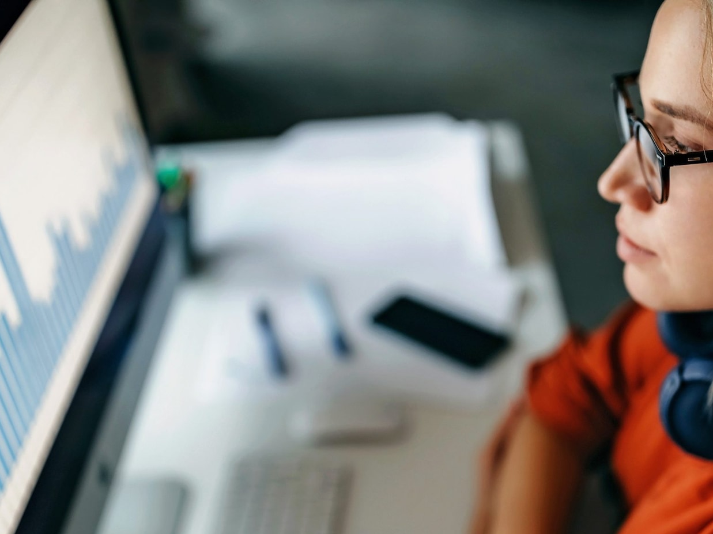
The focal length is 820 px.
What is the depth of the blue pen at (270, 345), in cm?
107.7
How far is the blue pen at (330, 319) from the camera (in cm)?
112.5
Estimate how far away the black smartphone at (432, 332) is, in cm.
110.6
